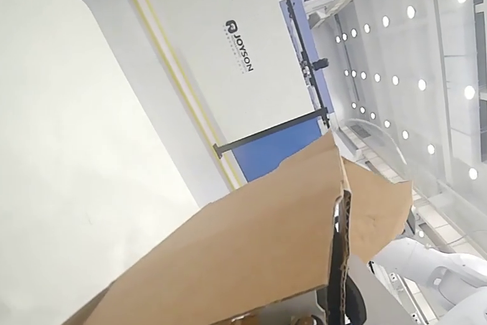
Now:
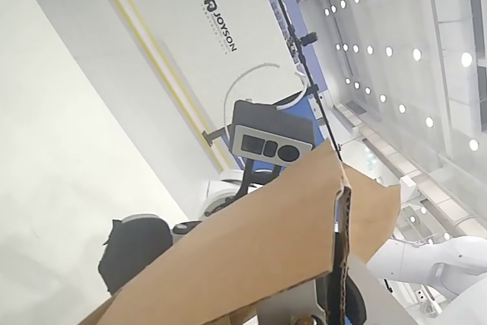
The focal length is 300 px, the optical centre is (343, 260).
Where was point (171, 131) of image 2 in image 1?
[185, 142]
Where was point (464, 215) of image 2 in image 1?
[461, 240]
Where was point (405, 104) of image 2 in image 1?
[409, 130]
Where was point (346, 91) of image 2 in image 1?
[352, 115]
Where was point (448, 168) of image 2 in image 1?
[447, 194]
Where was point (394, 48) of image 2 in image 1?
[400, 78]
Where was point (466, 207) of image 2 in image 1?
[463, 233]
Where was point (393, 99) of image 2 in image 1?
[397, 125]
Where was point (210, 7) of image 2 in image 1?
[231, 28]
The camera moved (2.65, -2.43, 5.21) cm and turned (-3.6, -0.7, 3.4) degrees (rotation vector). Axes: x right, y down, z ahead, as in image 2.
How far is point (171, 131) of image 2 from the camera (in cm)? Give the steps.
Match in image 1: (185, 142)
Lens distortion: small
Corrected for the turn = (185, 142) rotated by (3.6, 0.7, -3.4) degrees = (178, 130)
Parallax in x = 178 - 171 = 7 px, too small to triangulate
Depth by eye ~ 232.3 cm
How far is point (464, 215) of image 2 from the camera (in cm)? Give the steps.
Match in image 1: (461, 240)
Lens distortion: small
Corrected for the turn = (461, 240) rotated by (3.6, 0.7, -3.4) degrees = (464, 214)
Parallax in y = 214 - 215 = -1 px, too small to triangulate
Depth by eye ~ 641.1 cm
